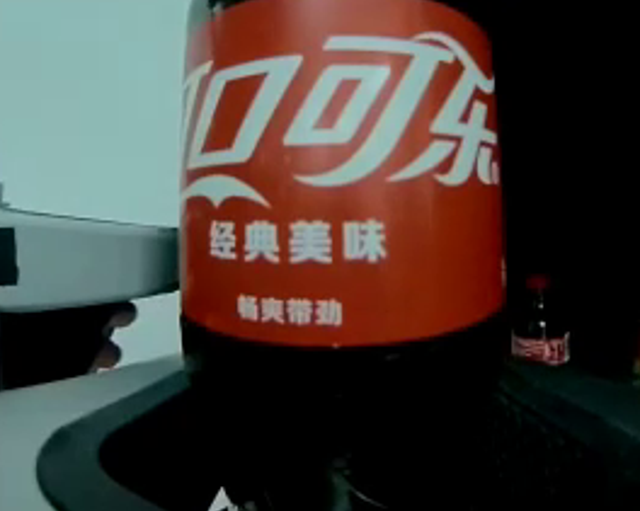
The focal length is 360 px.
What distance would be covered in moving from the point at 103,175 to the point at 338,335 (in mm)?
689

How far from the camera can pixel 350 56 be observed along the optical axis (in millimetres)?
60

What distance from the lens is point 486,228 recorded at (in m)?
0.078

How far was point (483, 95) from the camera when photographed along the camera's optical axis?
0.242 feet

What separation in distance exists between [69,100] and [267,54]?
0.712 meters

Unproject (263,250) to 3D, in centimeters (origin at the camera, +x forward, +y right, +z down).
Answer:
(7.0, -1.1, -0.1)

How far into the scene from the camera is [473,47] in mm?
70

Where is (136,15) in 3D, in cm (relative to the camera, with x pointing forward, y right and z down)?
(58.2, -37.7, -44.9)

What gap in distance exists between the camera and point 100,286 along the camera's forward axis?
0.107m

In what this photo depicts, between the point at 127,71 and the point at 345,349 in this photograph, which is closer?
the point at 345,349

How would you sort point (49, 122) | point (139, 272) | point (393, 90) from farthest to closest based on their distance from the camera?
point (49, 122), point (139, 272), point (393, 90)

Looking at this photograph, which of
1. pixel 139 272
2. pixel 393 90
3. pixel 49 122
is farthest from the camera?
pixel 49 122

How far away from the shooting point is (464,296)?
7.7 centimetres

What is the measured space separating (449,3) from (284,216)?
6.0cm

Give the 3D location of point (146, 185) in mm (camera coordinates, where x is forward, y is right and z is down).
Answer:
(650, -326, -120)

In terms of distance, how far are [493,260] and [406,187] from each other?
0.105 feet

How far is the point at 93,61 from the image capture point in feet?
1.860

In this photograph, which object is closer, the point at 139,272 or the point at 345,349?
the point at 345,349

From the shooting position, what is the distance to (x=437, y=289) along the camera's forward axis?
73mm

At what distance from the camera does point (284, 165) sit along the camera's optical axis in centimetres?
6.6

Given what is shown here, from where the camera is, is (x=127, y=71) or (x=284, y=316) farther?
(x=127, y=71)

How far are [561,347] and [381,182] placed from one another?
35.7 cm

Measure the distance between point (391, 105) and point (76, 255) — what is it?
3.89 inches
